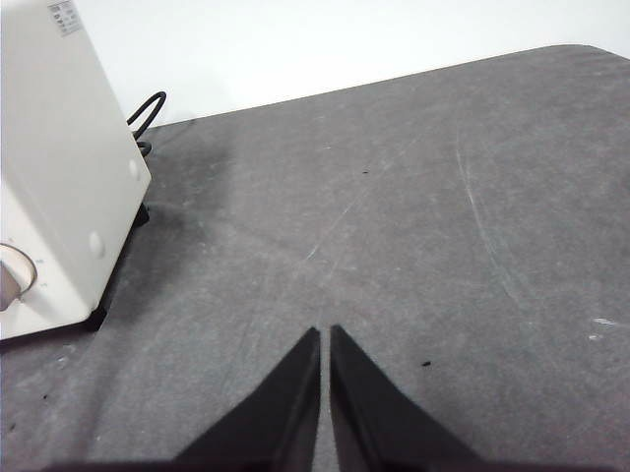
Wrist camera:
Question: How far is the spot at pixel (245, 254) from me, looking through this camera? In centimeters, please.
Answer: Depth: 36.6 cm.

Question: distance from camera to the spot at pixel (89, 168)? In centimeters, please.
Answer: Close to 32.1 cm.

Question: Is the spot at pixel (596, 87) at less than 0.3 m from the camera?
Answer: No.

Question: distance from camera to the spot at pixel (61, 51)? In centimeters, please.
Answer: That's 31.4 cm.

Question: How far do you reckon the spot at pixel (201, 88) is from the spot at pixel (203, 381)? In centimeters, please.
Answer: Roughly 51.2 cm.

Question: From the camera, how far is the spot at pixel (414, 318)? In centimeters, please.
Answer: Roughly 27.7 cm from the viewpoint.

